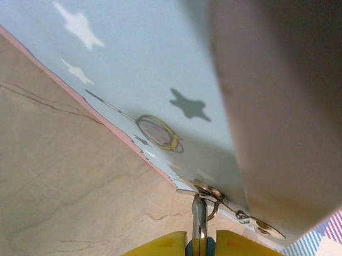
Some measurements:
Fingertips: closer than 0.031 meters to the tiny padlock at (199, 235)?
Yes
